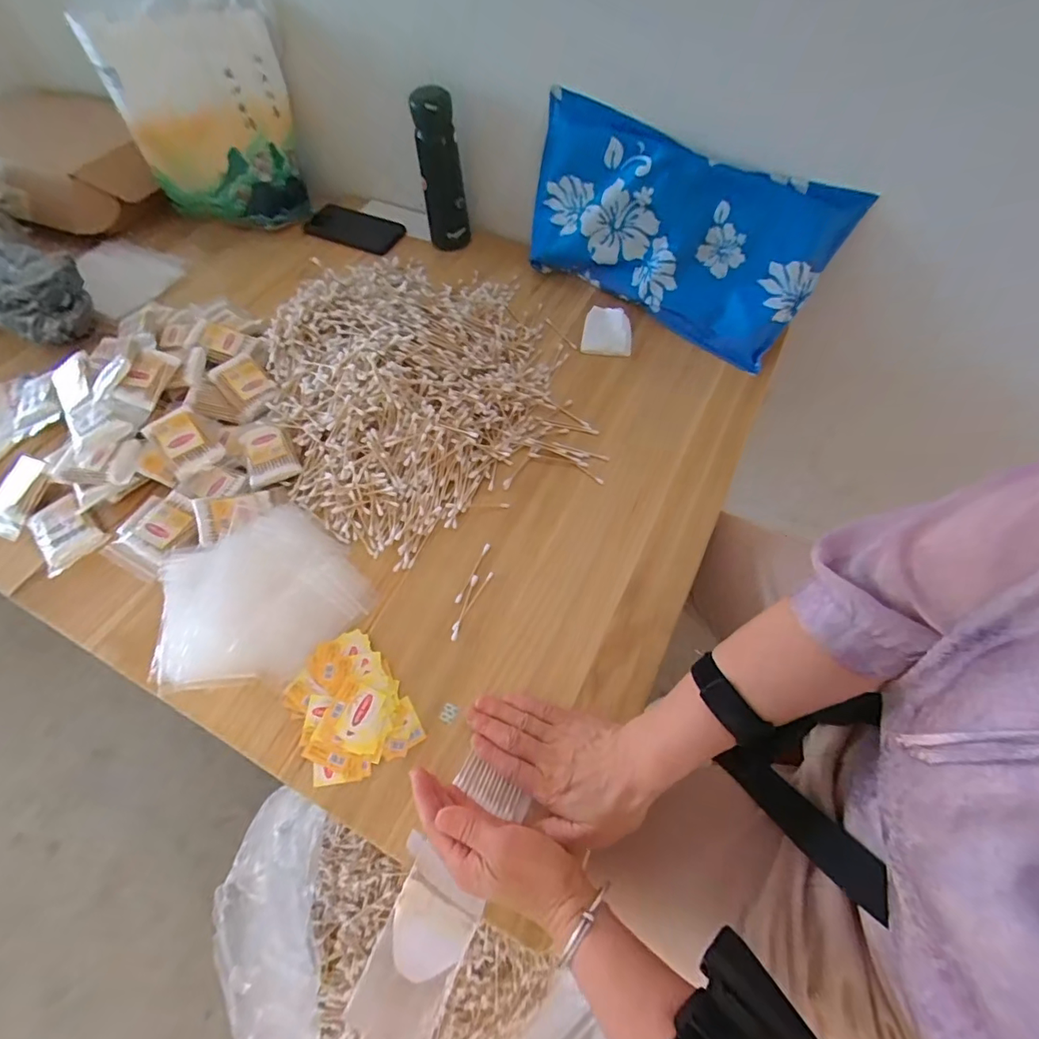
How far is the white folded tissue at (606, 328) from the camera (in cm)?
64.6
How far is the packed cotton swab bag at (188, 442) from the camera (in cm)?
54.4
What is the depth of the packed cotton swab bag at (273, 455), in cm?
55.1
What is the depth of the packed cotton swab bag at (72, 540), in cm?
52.4
